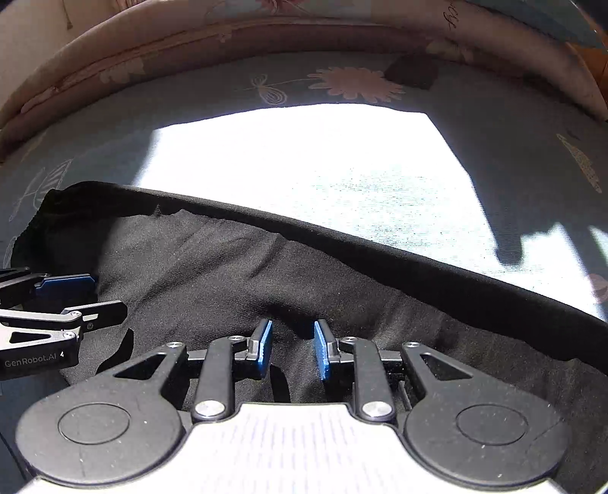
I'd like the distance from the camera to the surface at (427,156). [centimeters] 25.9 centimeters.
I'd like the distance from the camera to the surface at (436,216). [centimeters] 21.8 centimeters.
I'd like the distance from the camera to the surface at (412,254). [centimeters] 19.0 centimeters.
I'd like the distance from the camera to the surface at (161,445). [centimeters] 4.2 centimeters.
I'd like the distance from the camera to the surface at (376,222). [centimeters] 21.9 centimeters.
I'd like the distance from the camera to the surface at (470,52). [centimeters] 40.4 centimeters.
